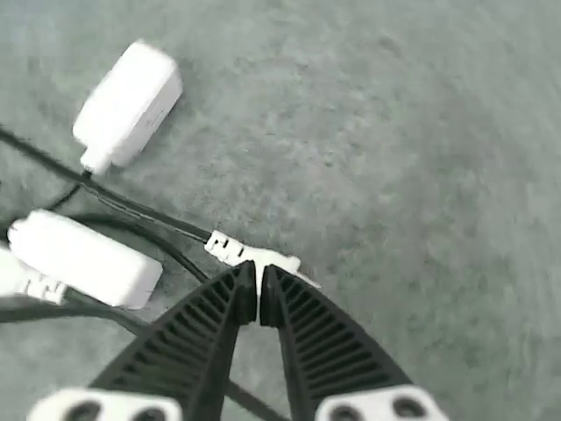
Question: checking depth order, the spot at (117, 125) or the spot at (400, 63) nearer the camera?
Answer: spot at (117, 125)

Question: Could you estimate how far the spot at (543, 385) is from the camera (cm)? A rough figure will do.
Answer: 19

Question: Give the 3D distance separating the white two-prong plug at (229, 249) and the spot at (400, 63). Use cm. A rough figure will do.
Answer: 14

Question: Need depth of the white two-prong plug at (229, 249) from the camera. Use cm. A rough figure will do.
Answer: 18

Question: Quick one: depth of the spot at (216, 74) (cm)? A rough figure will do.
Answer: 21

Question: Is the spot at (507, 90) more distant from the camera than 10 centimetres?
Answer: yes

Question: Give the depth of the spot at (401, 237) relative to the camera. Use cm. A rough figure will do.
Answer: 20

